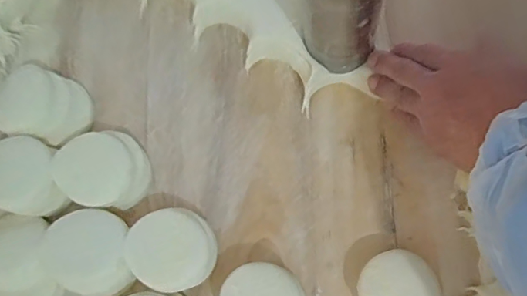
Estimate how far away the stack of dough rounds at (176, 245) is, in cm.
36.3
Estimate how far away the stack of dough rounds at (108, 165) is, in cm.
38.0
